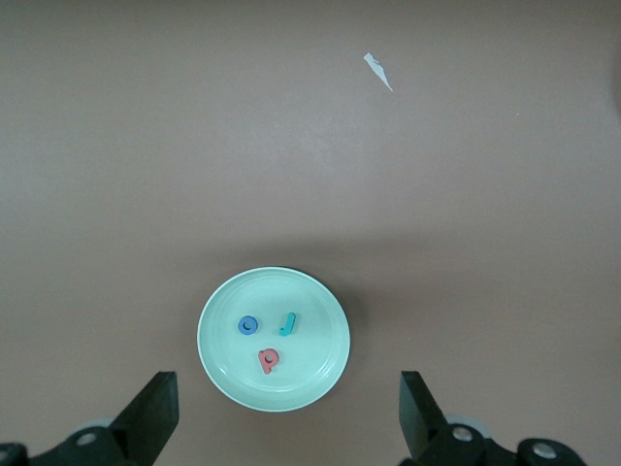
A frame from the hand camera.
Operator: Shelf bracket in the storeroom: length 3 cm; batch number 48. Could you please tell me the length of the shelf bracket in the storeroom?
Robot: 3 cm
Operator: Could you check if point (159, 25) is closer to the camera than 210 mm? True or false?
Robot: false
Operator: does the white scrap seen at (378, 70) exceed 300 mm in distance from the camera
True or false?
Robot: true
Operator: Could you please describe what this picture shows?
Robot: A mint-green plate holding three small letter-shaped pieces in blue, teal and red sits on a plain greyish-beige surface, with a pale scrap further away and two dark gripper fingers at the bottom edge.
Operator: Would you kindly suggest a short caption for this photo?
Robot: Colourful letters on a mint-green plate
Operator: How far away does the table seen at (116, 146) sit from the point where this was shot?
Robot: 481 mm
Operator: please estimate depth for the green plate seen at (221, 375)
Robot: 501 mm
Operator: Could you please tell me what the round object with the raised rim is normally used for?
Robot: Serving or holding food
